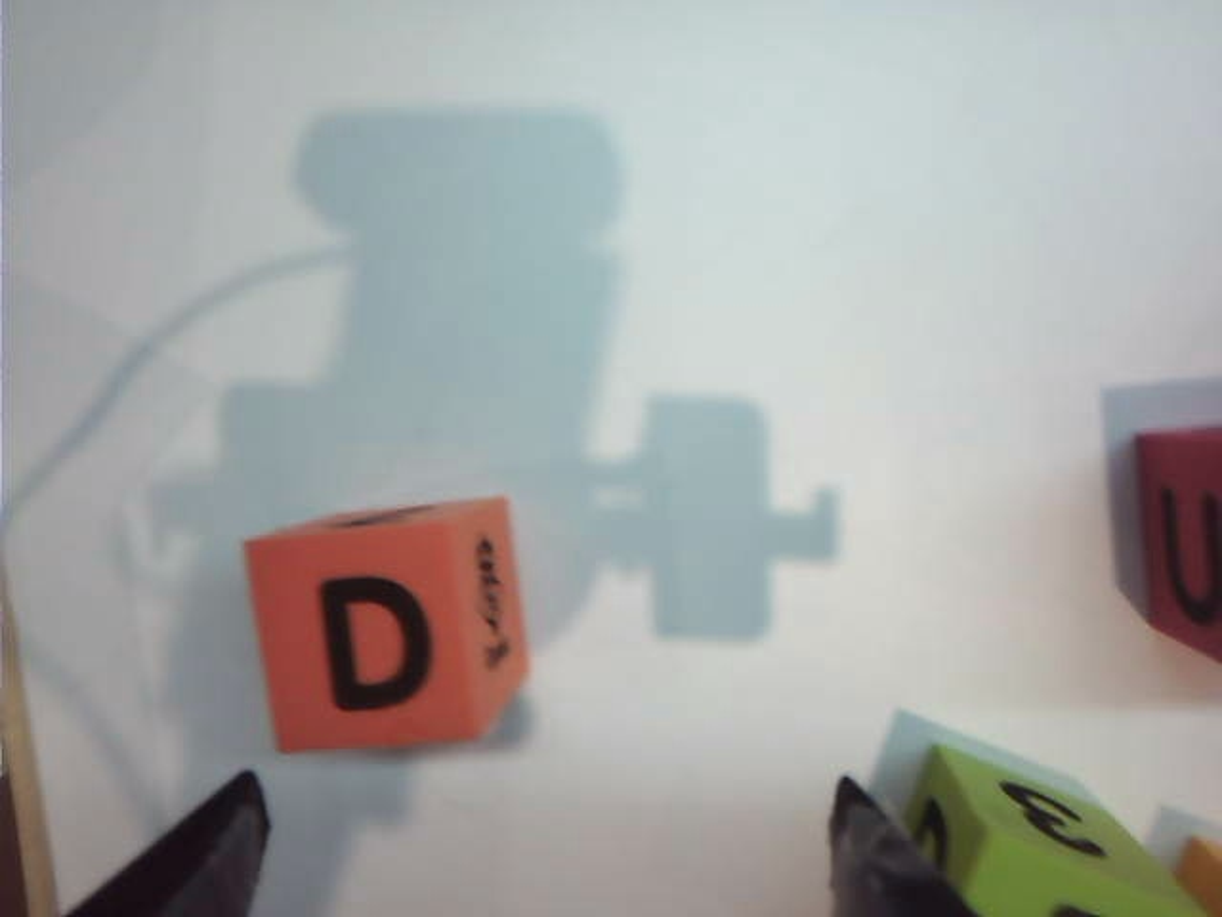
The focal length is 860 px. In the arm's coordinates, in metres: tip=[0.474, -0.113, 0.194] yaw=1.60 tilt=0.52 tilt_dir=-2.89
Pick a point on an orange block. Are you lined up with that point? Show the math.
Orange block: pixel (388, 610)
Spot straight below the gripper: (659, 599)
Error right in the picture ≈ -0.058 m
Error up in the picture ≈ 0.002 m
Picture right, in the arm's axes = (cos(yaw), sin(yaw)) = (cos(1.60), sin(1.60)) = (-0.029, 1.000)
Picture up, in the arm's axes = (-sin(yaw), cos(yaw)) = (-1.000, -0.029)
Move = error right × picture right + error up × picture up = -0.058 × (-0.029, 1.000) + 0.002 × (-1.000, -0.029) = (0.000, -0.058) m
Goal = tip + move = (0.474, -0.113) + (0.000, -0.058) = (0.474, -0.171) m
Distance to move = √(0.000² + (-0.058)²) = 0.058 m
Lined up (within 0.02 m)? 0.058 ≥ 0.02, so no
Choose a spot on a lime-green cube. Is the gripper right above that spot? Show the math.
Lime-green cube: pixel (1024, 849)
Spot straight below the gripper: (659, 599)
Error right in the picture ≈ 0.084 m
Error up in the picture ≈ -0.043 m
Picture right, in the arm's axes = (cos(yaw), sin(yaw)) = (cos(1.60), sin(1.60)) = (-0.029, 1.000)
Picture up, in the arm's axes = (-sin(yaw), cos(yaw)) = (-1.000, -0.029)
Move = error right × picture right + error up × picture up = 0.084 × (-0.029, 1.000) + (-0.043) × (-1.000, -0.029) = (0.041, 0.085) m
Goal = tip + move = (0.474, -0.113) + (0.041, 0.085) = (0.515, -0.028) m
Distance to move = √(0.041² + 0.085²) = 0.094 m
Lined up (within 0.02 m)? 0.094 ≥ 0.02, so no
